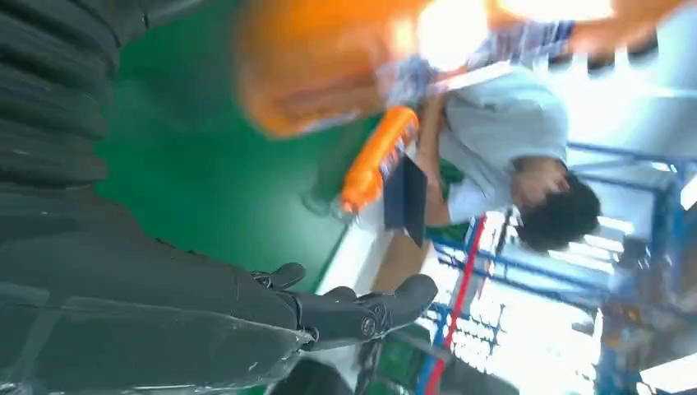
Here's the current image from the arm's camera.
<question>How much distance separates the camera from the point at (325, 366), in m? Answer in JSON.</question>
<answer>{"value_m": 0.717}</answer>
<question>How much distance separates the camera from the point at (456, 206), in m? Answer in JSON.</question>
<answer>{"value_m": 1.247}</answer>
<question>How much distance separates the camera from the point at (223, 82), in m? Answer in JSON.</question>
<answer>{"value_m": 0.387}</answer>
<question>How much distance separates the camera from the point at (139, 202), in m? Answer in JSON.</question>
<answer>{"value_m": 0.332}</answer>
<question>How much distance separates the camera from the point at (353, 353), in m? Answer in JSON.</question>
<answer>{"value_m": 1.049}</answer>
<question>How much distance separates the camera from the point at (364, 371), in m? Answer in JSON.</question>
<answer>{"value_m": 1.073}</answer>
